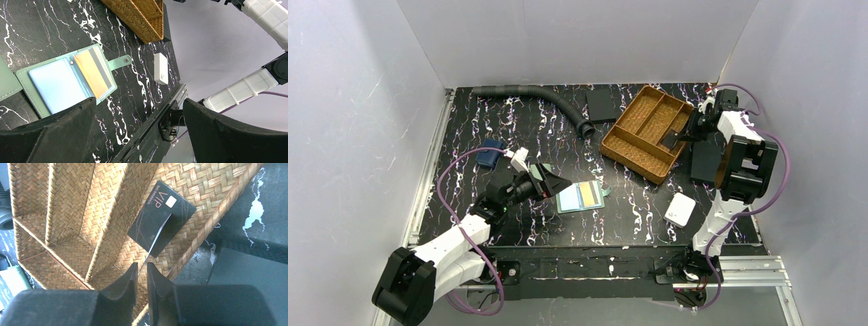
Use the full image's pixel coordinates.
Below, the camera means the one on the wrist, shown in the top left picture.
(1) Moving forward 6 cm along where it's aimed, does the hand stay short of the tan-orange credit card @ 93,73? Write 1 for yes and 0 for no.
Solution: 1
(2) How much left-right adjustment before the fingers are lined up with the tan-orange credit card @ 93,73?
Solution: Just about 85 mm left.
